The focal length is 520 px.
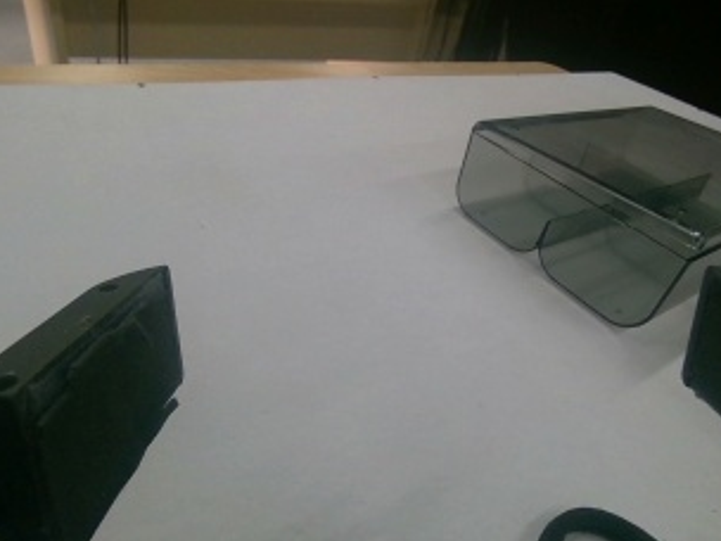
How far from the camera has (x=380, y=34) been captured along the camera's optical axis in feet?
5.304

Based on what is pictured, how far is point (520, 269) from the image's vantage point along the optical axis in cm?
24.8

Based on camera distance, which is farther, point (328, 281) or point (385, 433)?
point (328, 281)

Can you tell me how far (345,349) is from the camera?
18.4 centimetres

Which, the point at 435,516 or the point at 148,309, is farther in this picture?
the point at 435,516

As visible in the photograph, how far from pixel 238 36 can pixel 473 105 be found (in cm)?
117.2

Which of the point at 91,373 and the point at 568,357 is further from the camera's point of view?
the point at 568,357

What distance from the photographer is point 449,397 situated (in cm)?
17.4

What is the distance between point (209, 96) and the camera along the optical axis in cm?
36.3

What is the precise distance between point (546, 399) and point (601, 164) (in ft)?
0.389

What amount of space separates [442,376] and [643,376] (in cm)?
8.6

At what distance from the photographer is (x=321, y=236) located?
24.1cm

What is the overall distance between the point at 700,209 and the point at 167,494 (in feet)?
0.736

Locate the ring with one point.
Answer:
[596, 537]

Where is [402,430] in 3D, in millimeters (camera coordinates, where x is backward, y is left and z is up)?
(-160, -13, -50)

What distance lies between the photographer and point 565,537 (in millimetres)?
139

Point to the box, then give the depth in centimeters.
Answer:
(636,205), 20.4 centimeters

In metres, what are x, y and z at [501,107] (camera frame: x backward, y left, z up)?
(-0.465, -0.129, 0.148)

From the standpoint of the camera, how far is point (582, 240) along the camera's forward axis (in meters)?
0.227
